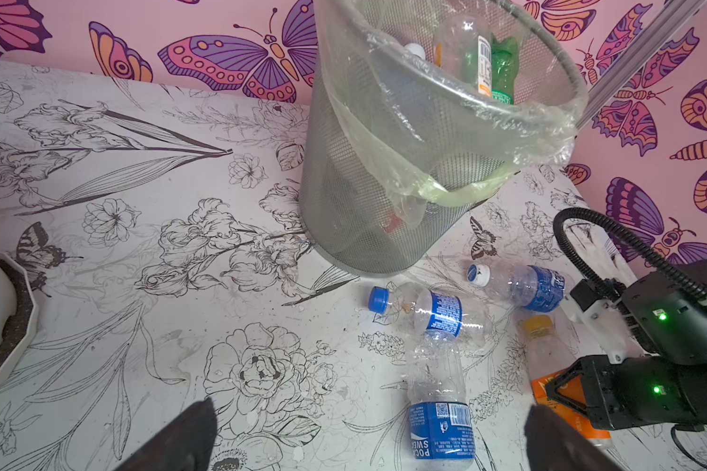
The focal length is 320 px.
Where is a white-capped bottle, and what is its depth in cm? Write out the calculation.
Location: (441, 433)
Edge pixels: (409, 427), (470, 418)
Apparent size = √((470 - 409)² + (427 - 418)²) = 62 px
True size ≈ 6.5 cm
Distance = focal length · true size / apparent size = 320 · 6.5 / 62 = 33.5 cm
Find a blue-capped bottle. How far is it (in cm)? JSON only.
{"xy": [533, 287], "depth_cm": 47.4}
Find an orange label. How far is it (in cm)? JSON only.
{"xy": [570, 390], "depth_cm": 39.2}
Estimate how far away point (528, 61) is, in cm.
35.5
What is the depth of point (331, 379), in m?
0.37
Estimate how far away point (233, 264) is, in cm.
40.3
